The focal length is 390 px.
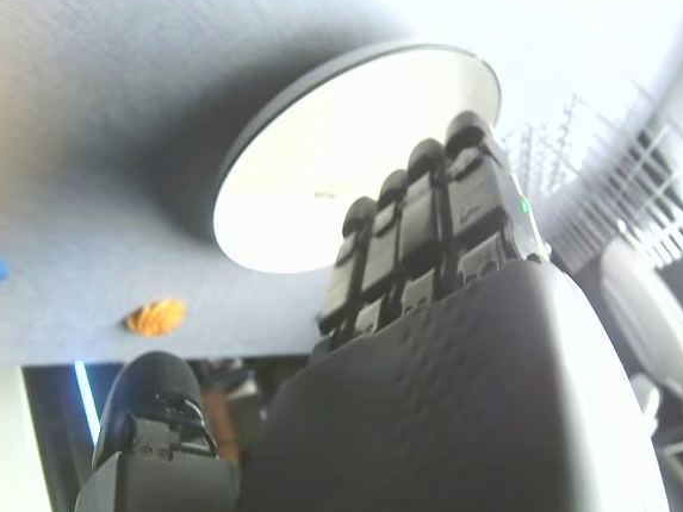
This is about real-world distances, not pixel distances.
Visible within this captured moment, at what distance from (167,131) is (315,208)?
0.123 m

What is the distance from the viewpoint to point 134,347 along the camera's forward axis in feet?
1.136

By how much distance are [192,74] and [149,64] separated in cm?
1.6

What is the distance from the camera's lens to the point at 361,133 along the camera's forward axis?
0.241m

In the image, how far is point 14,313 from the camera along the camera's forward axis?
23.2 centimetres

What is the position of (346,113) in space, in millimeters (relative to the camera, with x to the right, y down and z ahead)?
(3, -78, 219)

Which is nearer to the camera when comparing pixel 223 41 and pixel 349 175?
pixel 223 41

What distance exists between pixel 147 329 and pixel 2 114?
0.200m

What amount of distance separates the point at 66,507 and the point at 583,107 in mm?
692

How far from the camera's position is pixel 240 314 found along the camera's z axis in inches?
15.80

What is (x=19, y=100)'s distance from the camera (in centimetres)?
13.8

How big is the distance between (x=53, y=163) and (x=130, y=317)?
16.3cm

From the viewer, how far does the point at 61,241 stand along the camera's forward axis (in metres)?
0.202

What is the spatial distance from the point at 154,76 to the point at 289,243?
0.442ft

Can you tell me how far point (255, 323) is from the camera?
17.44 inches

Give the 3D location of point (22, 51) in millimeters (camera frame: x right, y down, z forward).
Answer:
(-99, -63, 126)

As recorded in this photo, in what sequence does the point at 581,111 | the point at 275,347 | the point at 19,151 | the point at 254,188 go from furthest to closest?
the point at 275,347 > the point at 581,111 > the point at 254,188 > the point at 19,151

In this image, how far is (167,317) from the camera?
31.0cm

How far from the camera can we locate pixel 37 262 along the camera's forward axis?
8.17 inches

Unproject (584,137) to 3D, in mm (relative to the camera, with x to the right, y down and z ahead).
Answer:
(267, -131, 423)

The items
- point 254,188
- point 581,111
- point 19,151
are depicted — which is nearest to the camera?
point 19,151

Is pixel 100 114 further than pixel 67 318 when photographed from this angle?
No

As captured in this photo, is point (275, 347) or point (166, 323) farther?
point (275, 347)
